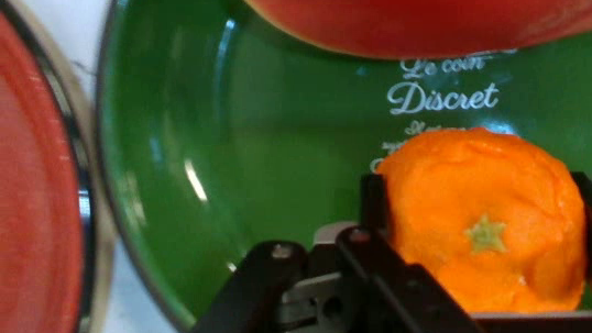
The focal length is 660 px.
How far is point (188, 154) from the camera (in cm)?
24.0
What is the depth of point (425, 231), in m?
0.164
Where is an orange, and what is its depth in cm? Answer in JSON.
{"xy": [488, 210], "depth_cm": 16.3}
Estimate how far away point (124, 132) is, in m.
0.224
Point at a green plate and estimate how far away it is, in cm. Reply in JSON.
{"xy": [240, 133], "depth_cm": 24.4}
